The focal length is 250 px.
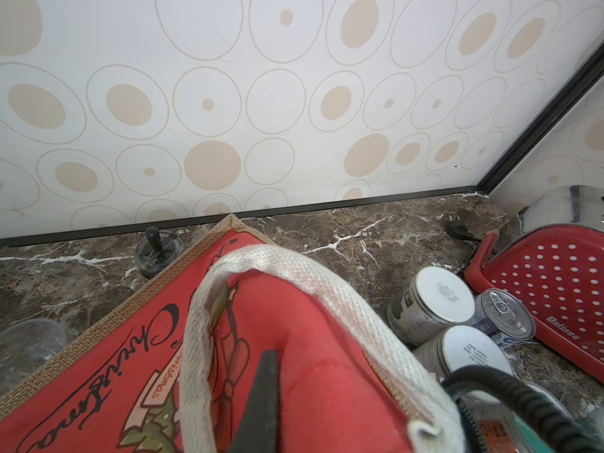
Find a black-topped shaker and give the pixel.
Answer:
(153, 255)

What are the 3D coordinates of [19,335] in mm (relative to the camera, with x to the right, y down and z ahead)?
(-322, 116, 258)

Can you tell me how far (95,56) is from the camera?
29.4cm

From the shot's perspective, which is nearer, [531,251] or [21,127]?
[21,127]

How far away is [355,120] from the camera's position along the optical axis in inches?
19.87

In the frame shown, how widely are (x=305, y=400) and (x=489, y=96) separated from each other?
699 millimetres

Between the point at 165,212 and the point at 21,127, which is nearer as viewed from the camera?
the point at 21,127

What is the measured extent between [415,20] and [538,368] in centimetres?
56.0

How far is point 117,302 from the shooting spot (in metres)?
0.37

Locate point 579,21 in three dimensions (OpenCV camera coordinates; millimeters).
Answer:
(493, -344, 504)

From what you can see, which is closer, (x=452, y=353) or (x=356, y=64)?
(x=452, y=353)

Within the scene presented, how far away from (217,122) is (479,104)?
0.55 m

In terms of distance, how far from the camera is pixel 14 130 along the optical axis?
0.31 m

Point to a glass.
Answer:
[12, 353]

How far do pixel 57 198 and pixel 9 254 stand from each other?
0.381ft

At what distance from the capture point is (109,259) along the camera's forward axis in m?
0.41

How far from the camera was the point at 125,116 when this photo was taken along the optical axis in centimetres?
35.4

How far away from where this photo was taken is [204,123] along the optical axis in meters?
0.40

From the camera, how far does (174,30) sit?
1.003 ft
